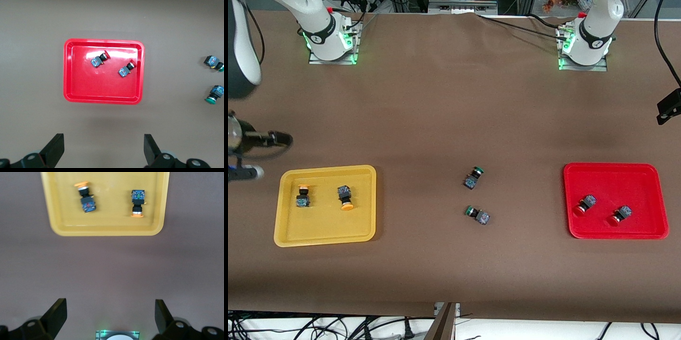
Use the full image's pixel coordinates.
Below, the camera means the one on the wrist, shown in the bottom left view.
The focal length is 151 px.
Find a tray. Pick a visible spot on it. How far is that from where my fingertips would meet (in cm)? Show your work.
Where the fingertips would meet: at (112, 302), depth: about 16.4 cm
Tray: at (113, 177), depth: about 41.8 cm
Forward = object depth - fingertip depth = 41.8 - 16.4 = 25.4 cm
Right of the fingertips: about -1.3 cm
Down from the fingertips: about -25.6 cm
Total distance = sqrt(forward^2 + right^2 + down^2) = sqrt(25.4^2 + (-1.3)^2 + (-25.6)^2) = 36.1 cm
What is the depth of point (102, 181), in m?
0.421
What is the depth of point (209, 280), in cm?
57.2
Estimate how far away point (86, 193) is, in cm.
41.1
